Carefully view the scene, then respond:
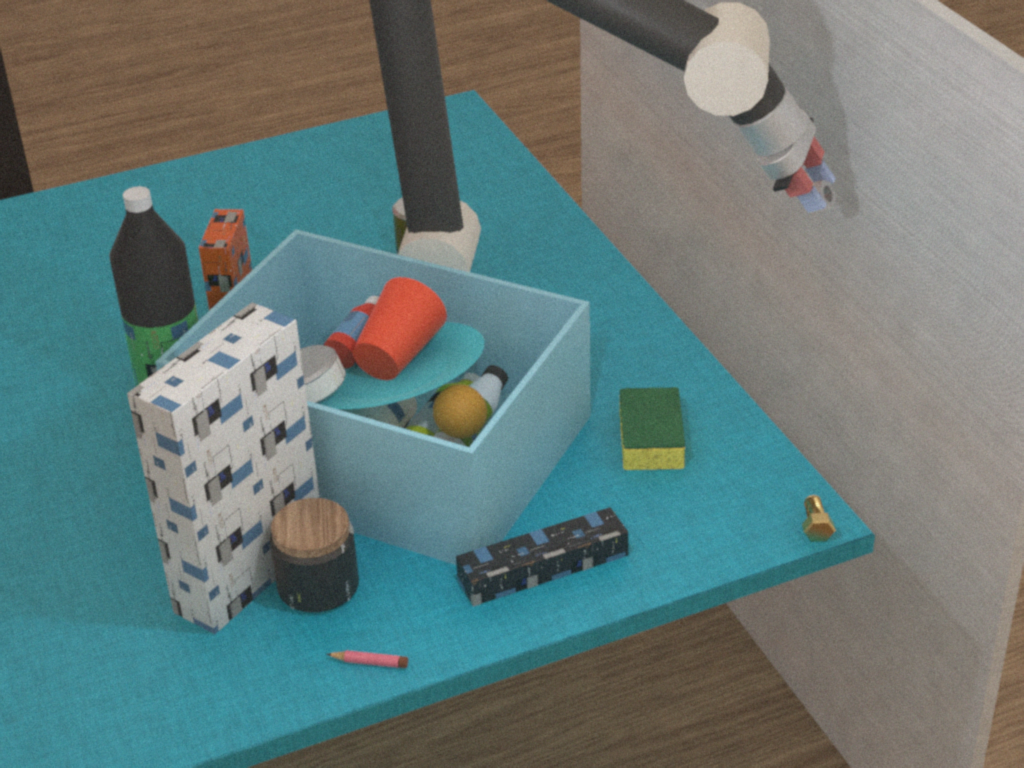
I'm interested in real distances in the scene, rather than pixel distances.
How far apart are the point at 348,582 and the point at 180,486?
0.233m

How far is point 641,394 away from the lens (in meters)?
2.096

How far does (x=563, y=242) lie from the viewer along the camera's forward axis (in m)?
2.439

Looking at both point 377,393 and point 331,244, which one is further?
point 331,244

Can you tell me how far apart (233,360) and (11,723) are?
43.4 centimetres

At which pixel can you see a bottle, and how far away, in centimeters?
(150, 283), 200.1 centimeters

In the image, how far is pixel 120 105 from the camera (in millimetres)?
4384

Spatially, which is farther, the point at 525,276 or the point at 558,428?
the point at 525,276

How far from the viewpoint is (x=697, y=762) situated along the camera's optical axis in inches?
104.36

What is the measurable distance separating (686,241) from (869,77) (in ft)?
2.118

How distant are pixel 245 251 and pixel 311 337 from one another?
0.139m

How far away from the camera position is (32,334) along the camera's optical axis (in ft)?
7.560

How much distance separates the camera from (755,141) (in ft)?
6.606

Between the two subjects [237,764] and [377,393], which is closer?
[237,764]

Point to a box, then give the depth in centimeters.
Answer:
(542, 556), 187.9 centimeters

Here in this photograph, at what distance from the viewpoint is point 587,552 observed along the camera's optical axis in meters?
1.899

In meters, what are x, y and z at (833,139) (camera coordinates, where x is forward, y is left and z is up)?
(2.182, -0.402, 0.306)

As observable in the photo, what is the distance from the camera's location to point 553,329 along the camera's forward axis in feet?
6.772

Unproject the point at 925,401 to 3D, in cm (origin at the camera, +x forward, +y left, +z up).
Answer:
(214.6, -50.9, -2.2)
